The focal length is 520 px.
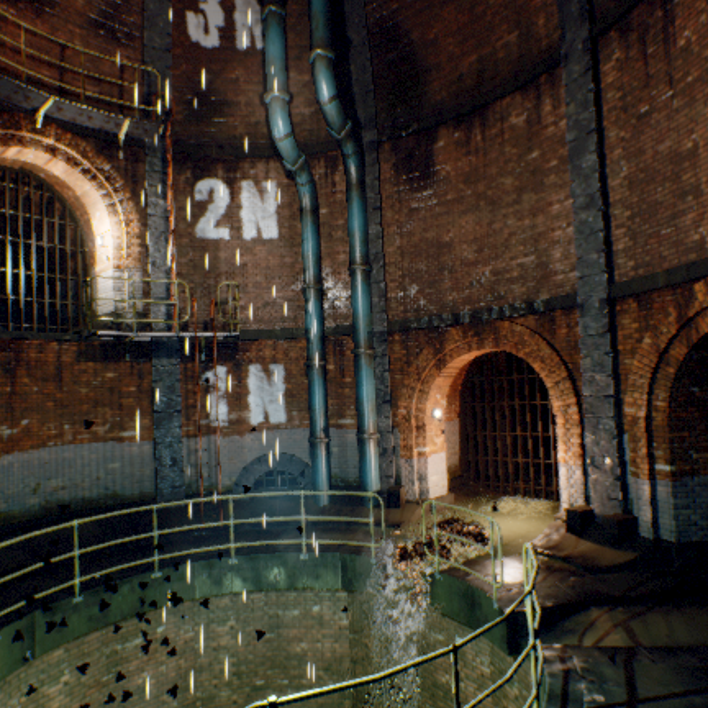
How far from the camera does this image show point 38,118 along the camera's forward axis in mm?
11939

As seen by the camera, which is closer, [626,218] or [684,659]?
[684,659]

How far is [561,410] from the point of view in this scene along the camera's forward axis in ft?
35.6

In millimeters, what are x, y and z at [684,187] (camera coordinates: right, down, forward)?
(5252, -2633, 8607)

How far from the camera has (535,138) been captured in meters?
11.6

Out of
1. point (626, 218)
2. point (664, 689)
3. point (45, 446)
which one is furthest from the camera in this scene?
point (45, 446)

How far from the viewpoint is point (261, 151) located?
1439cm

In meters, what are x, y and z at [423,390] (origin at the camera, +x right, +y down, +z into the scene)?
(1.74, 0.95, 13.25)

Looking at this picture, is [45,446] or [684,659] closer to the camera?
[684,659]

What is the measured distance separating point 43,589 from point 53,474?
134 inches

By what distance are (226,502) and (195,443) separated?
1.73 meters

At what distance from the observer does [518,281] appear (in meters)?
11.8

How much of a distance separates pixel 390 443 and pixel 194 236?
24.6 feet

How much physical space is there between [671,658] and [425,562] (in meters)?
4.92

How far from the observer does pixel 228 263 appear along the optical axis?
1410 cm

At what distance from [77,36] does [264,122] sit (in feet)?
15.5

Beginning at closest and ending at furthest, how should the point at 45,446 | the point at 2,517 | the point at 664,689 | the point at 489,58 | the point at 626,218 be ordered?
1. the point at 664,689
2. the point at 626,218
3. the point at 2,517
4. the point at 45,446
5. the point at 489,58

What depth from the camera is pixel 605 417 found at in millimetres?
9911

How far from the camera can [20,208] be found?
1399 cm

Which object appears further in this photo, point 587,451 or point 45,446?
point 45,446

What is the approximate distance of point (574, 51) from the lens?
1055cm

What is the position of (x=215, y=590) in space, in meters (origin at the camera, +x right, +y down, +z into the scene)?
(-2.73, 4.67, 10.09)

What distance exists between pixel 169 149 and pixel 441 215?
23.7 ft
